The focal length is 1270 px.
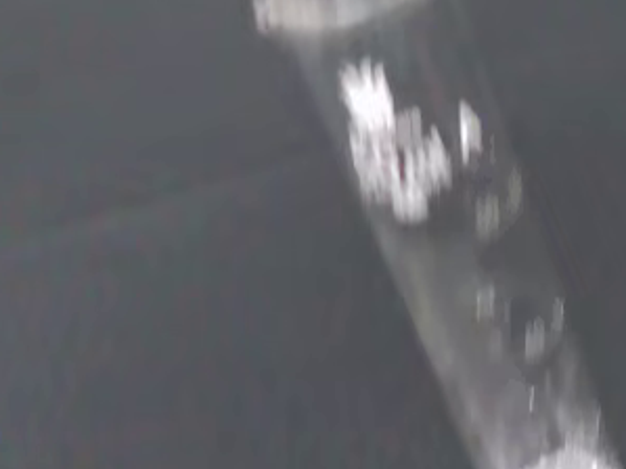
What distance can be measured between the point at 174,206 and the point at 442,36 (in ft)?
1.262

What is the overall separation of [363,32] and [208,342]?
1.000 feet

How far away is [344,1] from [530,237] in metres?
0.055

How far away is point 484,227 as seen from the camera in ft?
0.686

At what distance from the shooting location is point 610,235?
0.438m

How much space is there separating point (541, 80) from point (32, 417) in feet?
0.802

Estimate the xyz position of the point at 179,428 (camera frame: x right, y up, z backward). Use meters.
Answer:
(-0.046, -0.068, -0.448)

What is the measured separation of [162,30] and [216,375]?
12.23 inches

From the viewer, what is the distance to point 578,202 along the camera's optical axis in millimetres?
459

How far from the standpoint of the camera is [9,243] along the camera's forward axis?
1.961 feet

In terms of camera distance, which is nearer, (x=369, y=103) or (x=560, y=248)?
(x=369, y=103)

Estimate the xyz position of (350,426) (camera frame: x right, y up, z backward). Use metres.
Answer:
(0.012, -0.063, -0.416)

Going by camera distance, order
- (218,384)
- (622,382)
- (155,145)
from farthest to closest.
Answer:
(155,145), (218,384), (622,382)

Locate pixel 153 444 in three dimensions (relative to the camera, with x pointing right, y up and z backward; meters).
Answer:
(-0.055, -0.073, -0.446)

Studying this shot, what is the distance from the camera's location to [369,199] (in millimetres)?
210

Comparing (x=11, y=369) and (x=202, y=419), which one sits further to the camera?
(x=11, y=369)

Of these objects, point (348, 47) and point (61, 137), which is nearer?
point (348, 47)

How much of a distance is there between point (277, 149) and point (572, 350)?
13.73 inches

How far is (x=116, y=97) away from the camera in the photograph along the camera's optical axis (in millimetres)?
677

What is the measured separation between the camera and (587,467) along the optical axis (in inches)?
9.74

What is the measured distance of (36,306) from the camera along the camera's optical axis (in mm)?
546

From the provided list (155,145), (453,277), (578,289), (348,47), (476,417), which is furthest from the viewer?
(155,145)

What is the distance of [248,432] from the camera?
43.2cm
